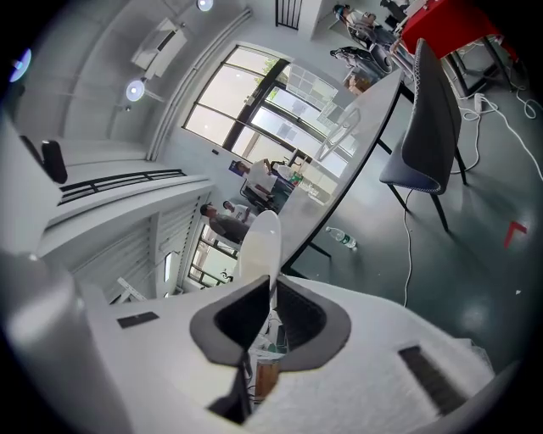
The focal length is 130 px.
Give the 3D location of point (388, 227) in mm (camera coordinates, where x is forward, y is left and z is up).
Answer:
(815, -913, -105)

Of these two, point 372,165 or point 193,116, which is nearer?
point 372,165

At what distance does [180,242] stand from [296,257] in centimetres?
485.0

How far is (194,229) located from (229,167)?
2.57m

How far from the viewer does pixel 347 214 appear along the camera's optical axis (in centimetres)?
138.9

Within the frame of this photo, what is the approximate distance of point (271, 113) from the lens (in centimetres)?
335.7

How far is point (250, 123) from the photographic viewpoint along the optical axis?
347.1 cm

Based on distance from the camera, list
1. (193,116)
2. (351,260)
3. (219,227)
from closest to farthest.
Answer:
(351,260)
(219,227)
(193,116)

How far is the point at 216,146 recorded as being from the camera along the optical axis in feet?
11.29

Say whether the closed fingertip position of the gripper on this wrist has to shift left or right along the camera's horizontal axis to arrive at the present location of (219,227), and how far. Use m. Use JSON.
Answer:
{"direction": "left", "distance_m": 0.854}

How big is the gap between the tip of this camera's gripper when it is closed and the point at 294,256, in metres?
0.46

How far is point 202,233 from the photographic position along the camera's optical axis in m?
4.69

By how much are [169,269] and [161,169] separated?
3.00m

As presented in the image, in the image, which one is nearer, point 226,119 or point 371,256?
point 371,256

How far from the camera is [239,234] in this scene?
2.05 m

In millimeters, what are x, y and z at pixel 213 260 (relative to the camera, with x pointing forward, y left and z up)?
(5025, 2540, -1980)

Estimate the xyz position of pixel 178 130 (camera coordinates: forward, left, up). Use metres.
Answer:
(3.263, 3.145, 2.790)

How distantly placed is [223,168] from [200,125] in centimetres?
187.7

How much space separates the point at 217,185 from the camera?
12.418ft

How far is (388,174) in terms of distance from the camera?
55.4 centimetres

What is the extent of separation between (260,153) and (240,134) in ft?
2.96

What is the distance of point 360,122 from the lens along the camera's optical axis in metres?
0.47

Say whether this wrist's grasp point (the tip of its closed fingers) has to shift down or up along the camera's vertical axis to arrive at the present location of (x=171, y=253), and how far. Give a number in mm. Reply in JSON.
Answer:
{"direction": "down", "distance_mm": 969}

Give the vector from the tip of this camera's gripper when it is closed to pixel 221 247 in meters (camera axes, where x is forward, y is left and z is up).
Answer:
(4.737, 2.066, -1.257)

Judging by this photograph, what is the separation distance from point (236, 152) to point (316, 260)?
3.82 metres

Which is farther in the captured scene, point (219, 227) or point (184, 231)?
point (184, 231)

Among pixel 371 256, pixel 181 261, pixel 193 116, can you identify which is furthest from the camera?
pixel 181 261
